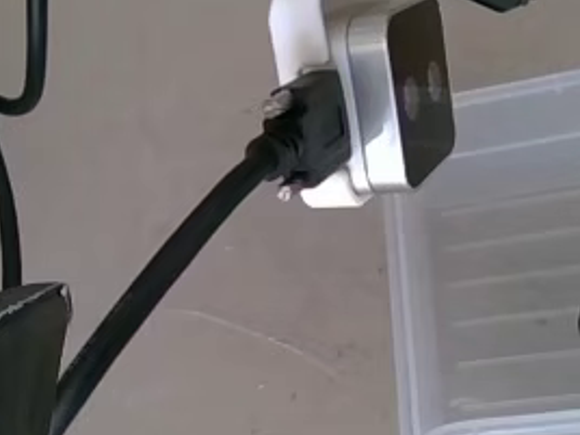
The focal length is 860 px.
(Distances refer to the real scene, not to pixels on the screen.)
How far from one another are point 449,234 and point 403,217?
1.6cm

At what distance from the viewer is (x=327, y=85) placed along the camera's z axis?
0.165 meters

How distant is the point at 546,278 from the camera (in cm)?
25.4

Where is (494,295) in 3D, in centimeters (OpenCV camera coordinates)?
(6.0, 2.3, 25.6)

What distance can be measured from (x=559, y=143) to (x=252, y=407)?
0.414 feet

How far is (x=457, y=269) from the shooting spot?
0.263m

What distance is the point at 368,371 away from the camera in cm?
25.6

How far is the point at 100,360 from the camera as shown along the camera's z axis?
15.9 centimetres

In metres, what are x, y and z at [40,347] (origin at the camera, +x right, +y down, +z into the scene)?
(-0.027, 0.014, 0.090)

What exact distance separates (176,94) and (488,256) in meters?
0.138

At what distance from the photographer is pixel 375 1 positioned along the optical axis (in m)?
0.173

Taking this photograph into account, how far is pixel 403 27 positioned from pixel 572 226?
0.119m

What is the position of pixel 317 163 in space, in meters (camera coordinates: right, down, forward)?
(0.005, -0.010, 0.165)

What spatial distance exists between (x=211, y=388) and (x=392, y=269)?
2.67 inches

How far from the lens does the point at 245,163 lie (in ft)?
0.518

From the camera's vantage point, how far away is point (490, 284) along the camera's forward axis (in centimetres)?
25.8

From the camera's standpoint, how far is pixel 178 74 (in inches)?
13.23
